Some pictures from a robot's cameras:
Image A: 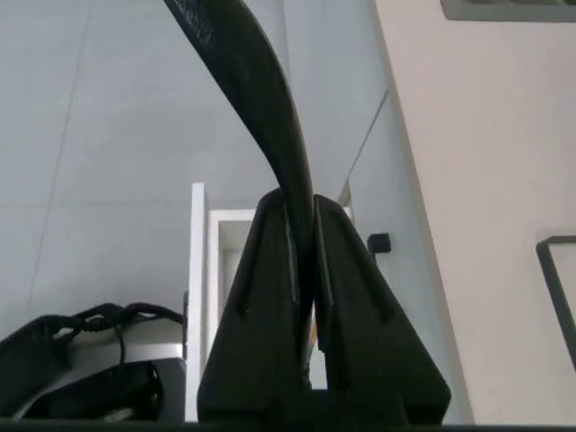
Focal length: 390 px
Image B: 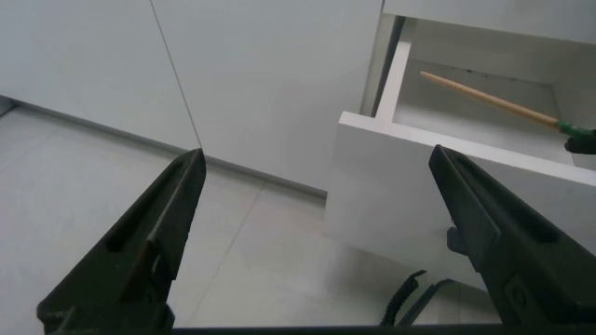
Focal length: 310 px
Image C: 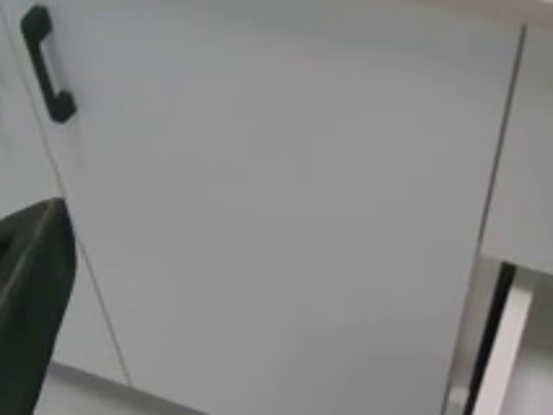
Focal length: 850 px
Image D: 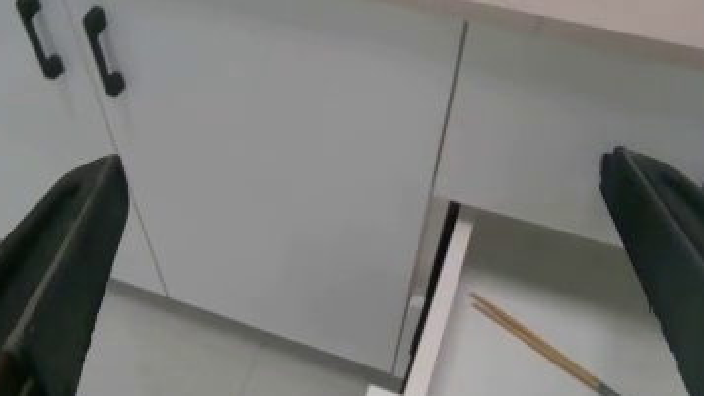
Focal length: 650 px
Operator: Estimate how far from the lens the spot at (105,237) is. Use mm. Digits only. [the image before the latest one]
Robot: 850
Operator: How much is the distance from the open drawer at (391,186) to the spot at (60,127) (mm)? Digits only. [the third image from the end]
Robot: 1132
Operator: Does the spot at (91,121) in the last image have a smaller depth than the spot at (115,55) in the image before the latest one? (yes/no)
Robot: no
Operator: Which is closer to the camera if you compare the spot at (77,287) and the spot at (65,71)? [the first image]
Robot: spot at (77,287)
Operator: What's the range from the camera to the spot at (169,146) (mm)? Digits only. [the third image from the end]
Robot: 907
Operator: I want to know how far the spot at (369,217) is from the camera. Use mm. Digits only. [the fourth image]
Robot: 734
